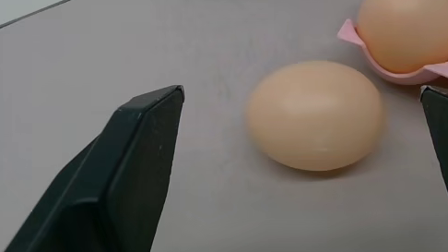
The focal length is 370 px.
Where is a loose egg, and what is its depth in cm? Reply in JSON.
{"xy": [314, 116], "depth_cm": 11.3}
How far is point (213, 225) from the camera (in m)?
0.113
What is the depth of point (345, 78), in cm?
12.0
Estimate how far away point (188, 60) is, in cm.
16.7
